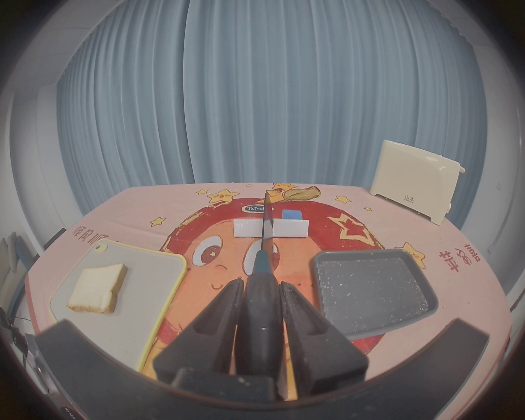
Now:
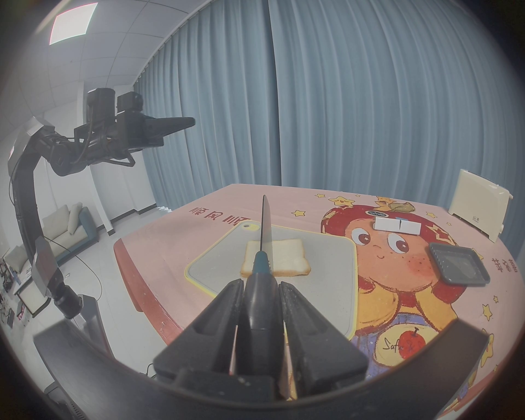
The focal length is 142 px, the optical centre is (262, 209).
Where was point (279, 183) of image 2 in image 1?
[191, 178]
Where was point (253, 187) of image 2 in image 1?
[138, 191]
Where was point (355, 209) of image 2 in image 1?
[230, 205]
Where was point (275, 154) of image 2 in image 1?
[184, 146]
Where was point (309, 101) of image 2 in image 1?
[217, 84]
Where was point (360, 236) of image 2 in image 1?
[206, 250]
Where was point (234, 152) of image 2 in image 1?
[144, 148]
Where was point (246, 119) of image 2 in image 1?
[153, 110]
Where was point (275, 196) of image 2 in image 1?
[151, 200]
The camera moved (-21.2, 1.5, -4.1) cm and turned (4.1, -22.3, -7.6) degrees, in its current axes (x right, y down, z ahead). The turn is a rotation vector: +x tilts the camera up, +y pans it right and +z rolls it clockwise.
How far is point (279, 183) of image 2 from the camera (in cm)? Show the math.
Same point in image 1: (191, 178)
Lens distortion: too large to triangulate
Estimated depth: about 116.7 cm
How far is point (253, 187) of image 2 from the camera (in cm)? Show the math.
Same point in image 1: (138, 191)
Lens distortion: too large to triangulate
Estimated depth: about 63.1 cm
